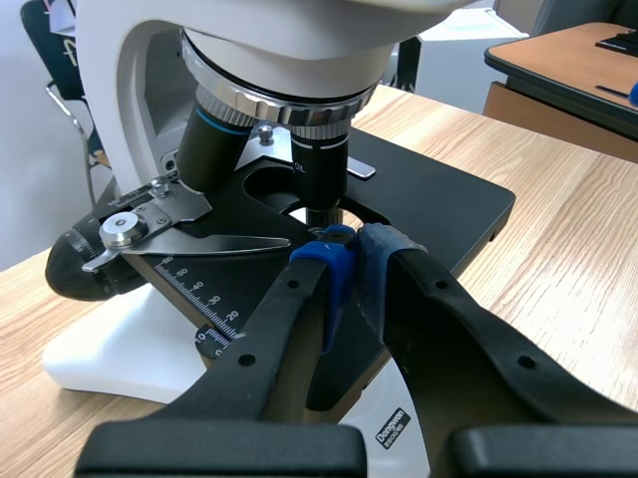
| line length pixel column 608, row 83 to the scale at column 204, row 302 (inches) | 36.4 |
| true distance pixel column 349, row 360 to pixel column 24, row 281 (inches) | 16.2 |
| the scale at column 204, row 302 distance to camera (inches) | 5.4 |
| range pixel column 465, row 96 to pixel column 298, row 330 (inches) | 71.6 |
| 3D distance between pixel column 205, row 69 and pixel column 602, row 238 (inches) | 18.2 |
